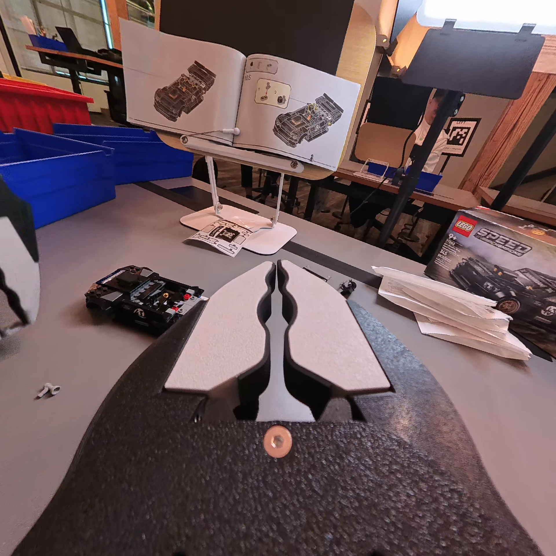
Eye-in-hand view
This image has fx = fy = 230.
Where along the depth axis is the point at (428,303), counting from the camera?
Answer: Estimated at 0.367m.
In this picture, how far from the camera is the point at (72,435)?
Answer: Approximately 0.173m.
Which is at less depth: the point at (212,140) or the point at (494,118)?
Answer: The point at (212,140), I think.
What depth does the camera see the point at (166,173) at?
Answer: About 0.709m.
